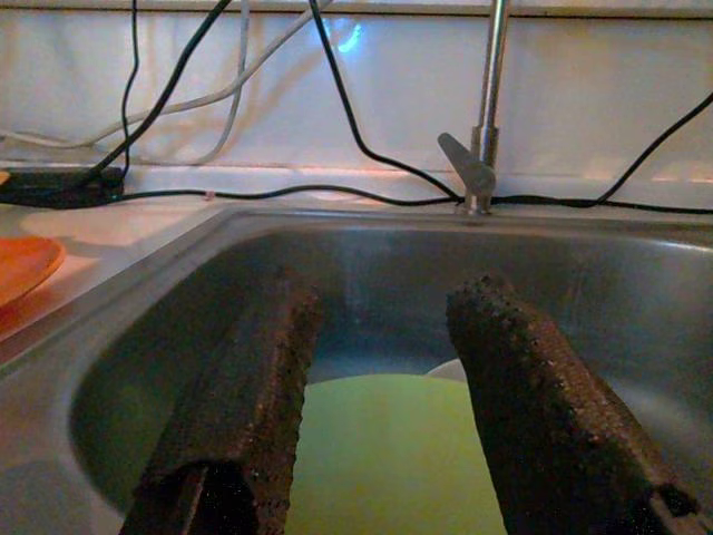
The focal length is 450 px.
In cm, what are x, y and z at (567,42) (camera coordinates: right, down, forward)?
(22.5, -23.5, 47.4)

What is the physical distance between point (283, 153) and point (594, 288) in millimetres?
368

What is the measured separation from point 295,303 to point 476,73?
0.472m

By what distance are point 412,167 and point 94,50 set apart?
15.00 inches

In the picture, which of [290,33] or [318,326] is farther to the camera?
[290,33]

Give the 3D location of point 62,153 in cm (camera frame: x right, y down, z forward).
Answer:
(-34.9, -13.1, 53.0)

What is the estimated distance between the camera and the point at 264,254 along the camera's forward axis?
413 mm

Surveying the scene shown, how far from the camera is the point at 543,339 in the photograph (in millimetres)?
72

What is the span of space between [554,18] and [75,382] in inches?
20.73

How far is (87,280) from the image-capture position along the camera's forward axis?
281 millimetres

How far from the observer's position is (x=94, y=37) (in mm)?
496

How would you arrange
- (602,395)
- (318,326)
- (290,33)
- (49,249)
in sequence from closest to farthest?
(602,395), (318,326), (49,249), (290,33)

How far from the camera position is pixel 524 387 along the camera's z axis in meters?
0.071

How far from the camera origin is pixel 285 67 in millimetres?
491

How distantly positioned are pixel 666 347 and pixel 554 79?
0.980 ft

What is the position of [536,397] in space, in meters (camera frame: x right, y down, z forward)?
(0.027, 0.020, 0.067)

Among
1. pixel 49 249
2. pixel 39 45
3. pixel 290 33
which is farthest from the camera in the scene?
pixel 39 45

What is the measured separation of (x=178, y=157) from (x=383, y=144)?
0.245 m

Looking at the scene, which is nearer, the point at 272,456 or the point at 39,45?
the point at 272,456

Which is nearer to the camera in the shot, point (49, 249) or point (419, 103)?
point (49, 249)

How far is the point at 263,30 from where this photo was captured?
47.7cm

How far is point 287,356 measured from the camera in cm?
7.1

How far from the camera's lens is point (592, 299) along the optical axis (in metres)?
0.446
